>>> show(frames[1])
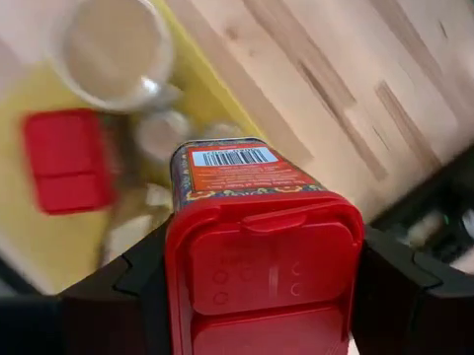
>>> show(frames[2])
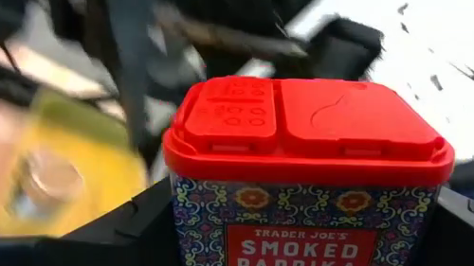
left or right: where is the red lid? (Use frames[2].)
Right.
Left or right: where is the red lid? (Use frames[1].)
Left.
